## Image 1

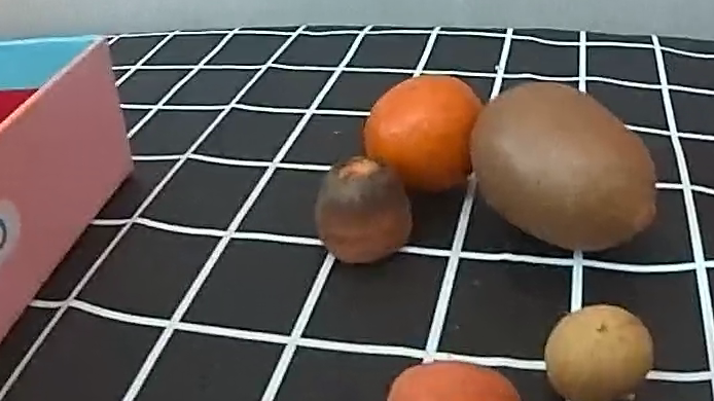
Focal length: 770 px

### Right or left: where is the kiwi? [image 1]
right

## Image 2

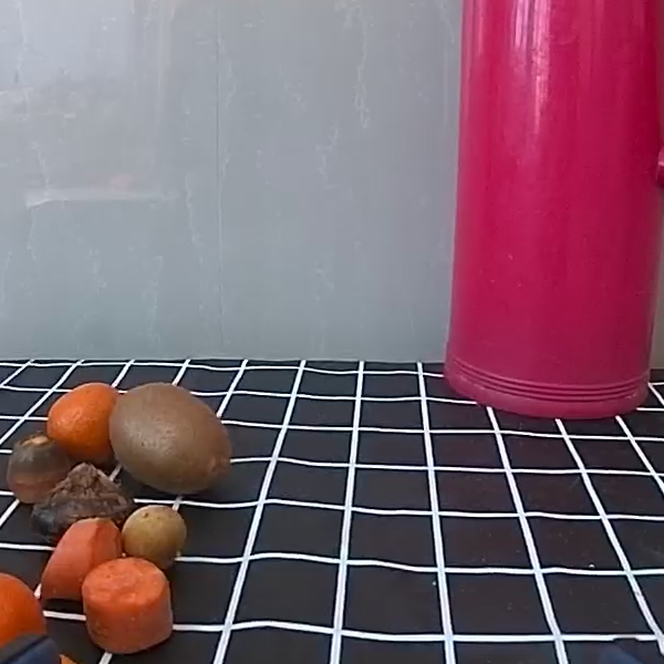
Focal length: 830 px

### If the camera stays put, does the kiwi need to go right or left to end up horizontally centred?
right

